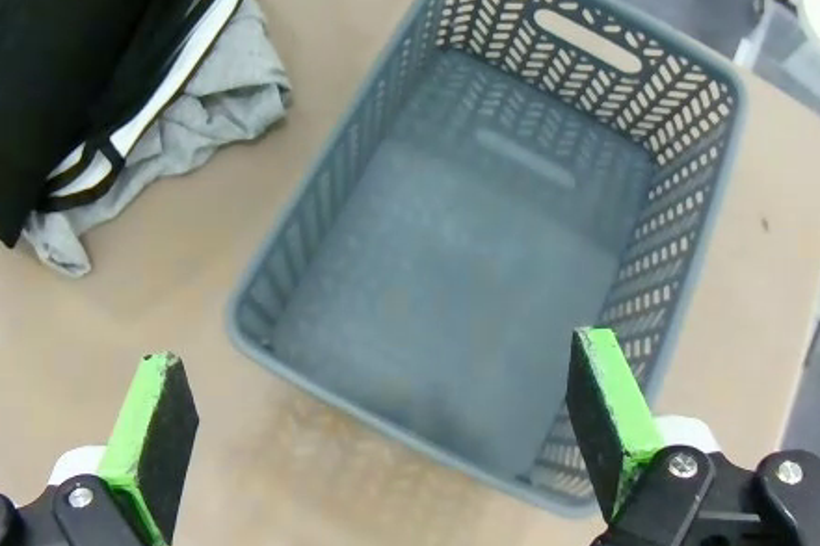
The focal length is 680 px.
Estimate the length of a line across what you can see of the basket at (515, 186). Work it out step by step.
True size ~ 22.1 cm
Opposite edges: (338, 130), (683, 313)
Size in the image = sqrt((683 - 338)**2 + (313 - 130)**2) = 391 px
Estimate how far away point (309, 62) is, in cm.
52.0
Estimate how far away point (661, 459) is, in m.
0.093
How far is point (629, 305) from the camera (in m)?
0.425
